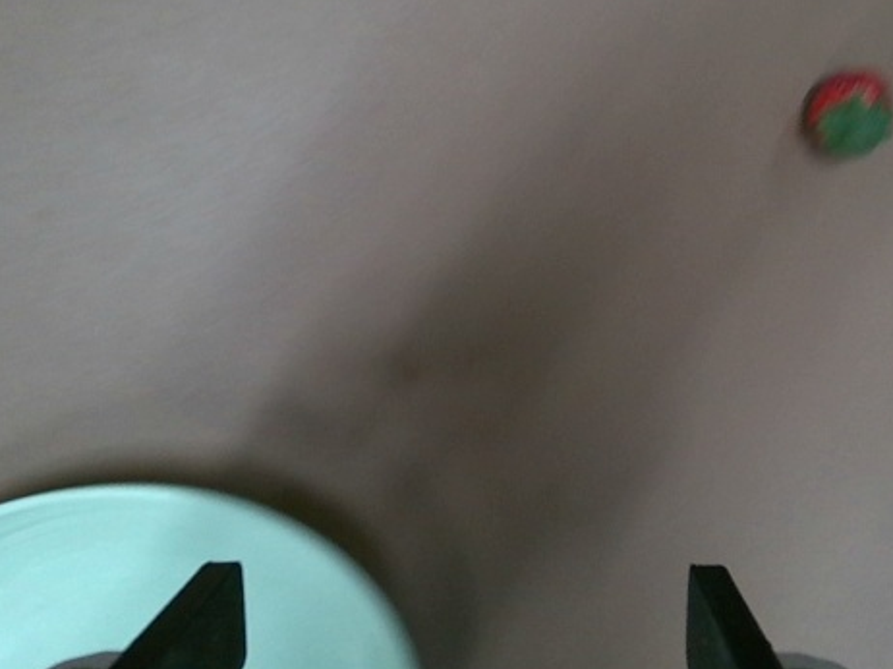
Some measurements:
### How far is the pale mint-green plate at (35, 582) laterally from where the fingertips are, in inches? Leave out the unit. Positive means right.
-5.8

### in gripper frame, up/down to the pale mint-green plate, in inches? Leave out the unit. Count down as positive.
+1.5

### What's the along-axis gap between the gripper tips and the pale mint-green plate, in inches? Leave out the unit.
3.0

